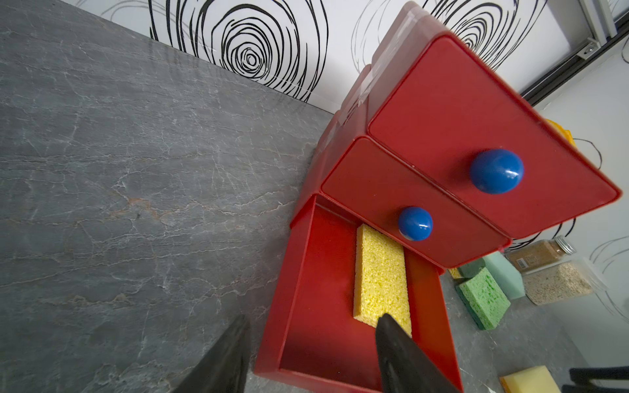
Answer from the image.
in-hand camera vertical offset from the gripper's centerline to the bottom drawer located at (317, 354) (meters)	down: 0.135
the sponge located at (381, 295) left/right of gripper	right
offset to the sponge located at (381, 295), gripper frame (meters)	right: 0.084, down: 0.132, forward: 0.127
